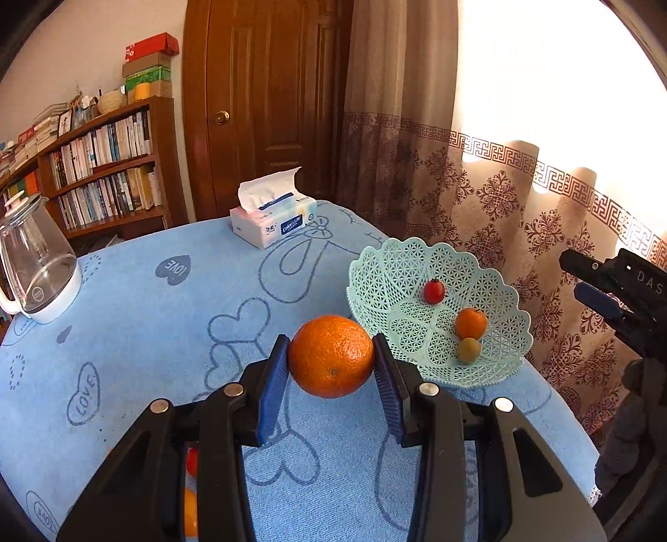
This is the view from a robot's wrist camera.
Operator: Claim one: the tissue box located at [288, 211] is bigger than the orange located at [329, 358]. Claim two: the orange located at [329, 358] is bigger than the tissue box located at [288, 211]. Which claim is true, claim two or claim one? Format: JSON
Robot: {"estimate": "claim one"}
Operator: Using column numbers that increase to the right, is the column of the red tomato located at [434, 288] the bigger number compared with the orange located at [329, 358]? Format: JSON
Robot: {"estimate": "yes"}
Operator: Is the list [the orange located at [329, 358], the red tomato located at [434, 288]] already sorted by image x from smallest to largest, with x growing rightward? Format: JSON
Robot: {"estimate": "yes"}
